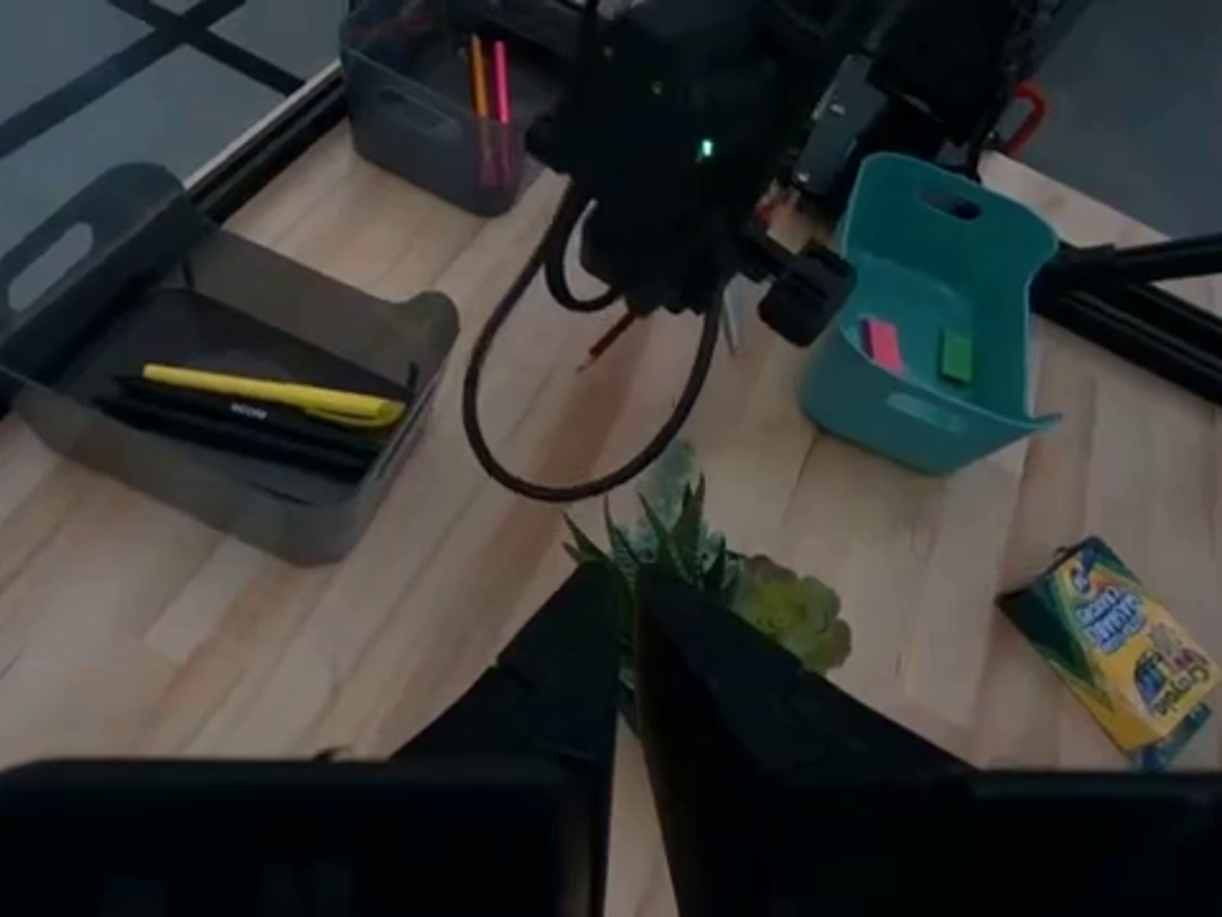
**Question:** To push the yellow-and-green crayon box near x=1108, y=638 out of the shot without it ever being centred, should the camera turn right or left?
(A) right (B) left
**Answer:** B

**Question:** Want the yellow-and-green crayon box near x=1108, y=638 farther from the image centre? Push it from which side, right or left?
(A) left (B) right
**Answer:** A

